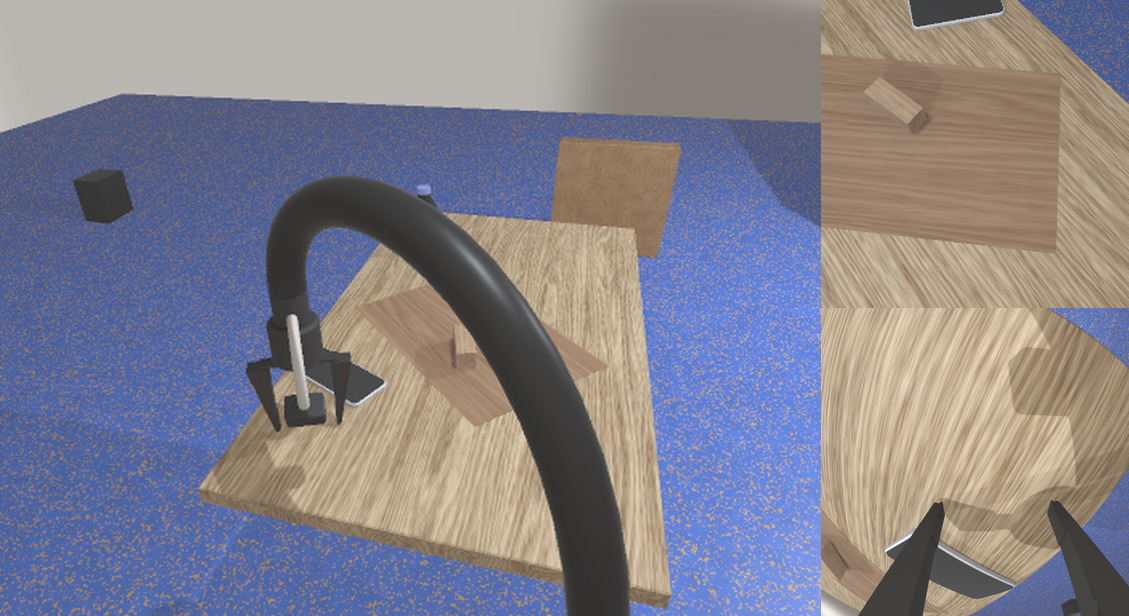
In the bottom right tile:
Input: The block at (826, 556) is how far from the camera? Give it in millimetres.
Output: 188
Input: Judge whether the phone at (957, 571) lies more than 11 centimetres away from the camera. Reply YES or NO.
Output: YES
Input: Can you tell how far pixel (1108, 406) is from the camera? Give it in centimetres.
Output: 9.9
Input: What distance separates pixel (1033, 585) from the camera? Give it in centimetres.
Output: 146.4
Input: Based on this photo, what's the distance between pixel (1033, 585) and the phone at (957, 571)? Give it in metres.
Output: 1.794
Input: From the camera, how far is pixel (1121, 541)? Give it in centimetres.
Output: 117.3
